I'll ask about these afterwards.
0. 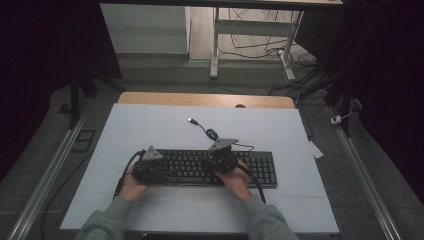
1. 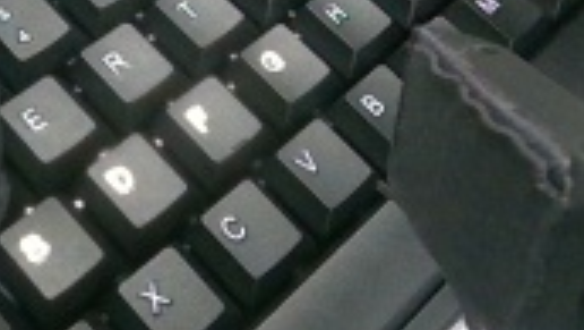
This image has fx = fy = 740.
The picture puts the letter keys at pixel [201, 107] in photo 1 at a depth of 13 cm.
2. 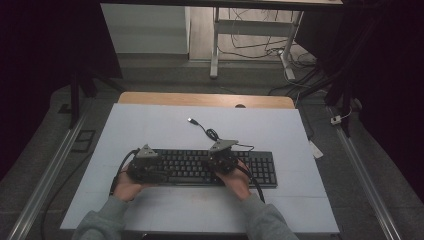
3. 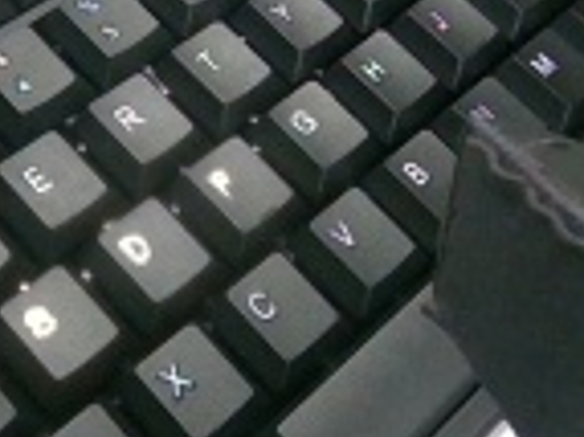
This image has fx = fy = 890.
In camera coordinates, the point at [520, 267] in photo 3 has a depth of 9 cm.
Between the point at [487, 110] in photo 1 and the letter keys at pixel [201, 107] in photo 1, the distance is 7 cm.
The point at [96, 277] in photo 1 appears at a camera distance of 12 cm.
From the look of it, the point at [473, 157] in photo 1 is 8 cm from the camera.
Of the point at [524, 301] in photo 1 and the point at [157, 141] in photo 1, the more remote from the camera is the point at [157, 141] in photo 1.
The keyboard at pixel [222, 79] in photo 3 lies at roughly 15 cm from the camera.
